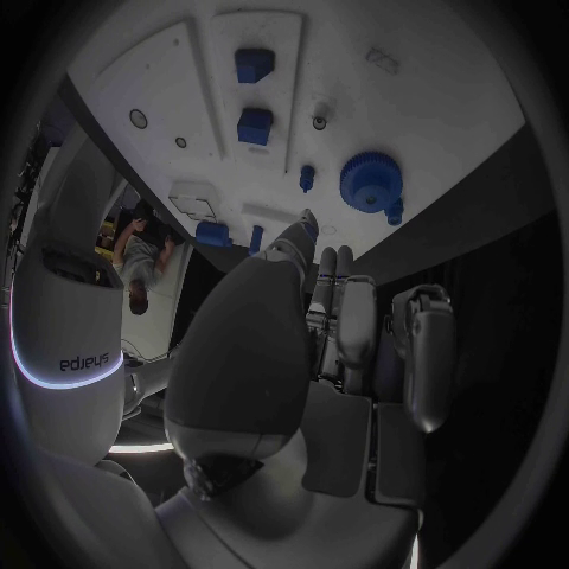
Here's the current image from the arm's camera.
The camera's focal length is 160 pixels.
the spot at (x=215, y=152) vs the spot at (x=167, y=210) nearer camera: The spot at (x=215, y=152).
nearer item, the spot at (x=360, y=139) vs the spot at (x=332, y=179): The spot at (x=360, y=139).
closer one (the spot at (x=249, y=138), the spot at (x=352, y=166)): The spot at (x=249, y=138).
the gear seen at (x=371, y=181) depth from viewpoint: 123 millimeters.
